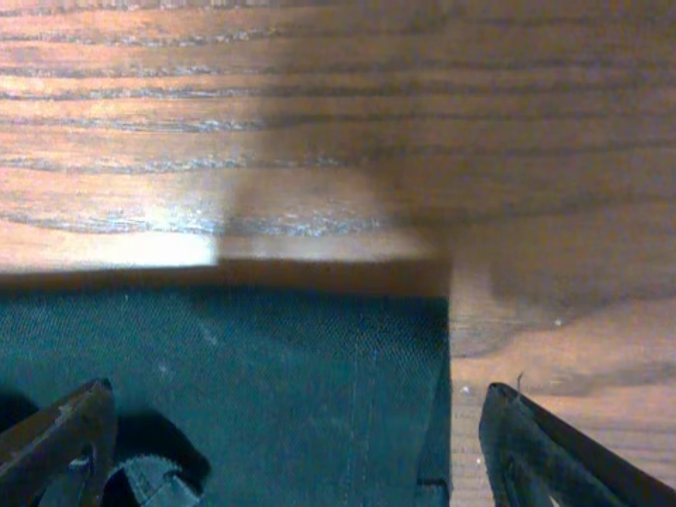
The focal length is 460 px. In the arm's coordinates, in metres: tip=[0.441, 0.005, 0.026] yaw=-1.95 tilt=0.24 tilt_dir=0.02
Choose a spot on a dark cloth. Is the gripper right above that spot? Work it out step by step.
Dark cloth: pixel (282, 386)
Going straight down, the gripper lands at: (309, 355)
Gap right in the picture ≈ -0.008 m
Gap up in the picture ≈ -0.011 m
Picture right, in the arm's axes = (cos(yaw), sin(yaw)) = (cos(-1.95), sin(-1.95)) = (-0.370, -0.929)
Picture up, in the arm's axes = (-sin(yaw), cos(yaw)) = (0.929, -0.370)
Move = gap right * picture right + gap up * picture up = -0.008 * (-0.370, -0.929) + (-0.011) * (0.929, -0.370) = (-0.007, 0.012) m
New position = tip + move = (0.441, 0.005) + (-0.007, 0.012) = (0.434, 0.017) m
Length of the move = sqrt((-0.007)^2 + 0.012^2) = 0.014 m
Lined up (within 0.02 m)? 0.014 < 0.02, so yes
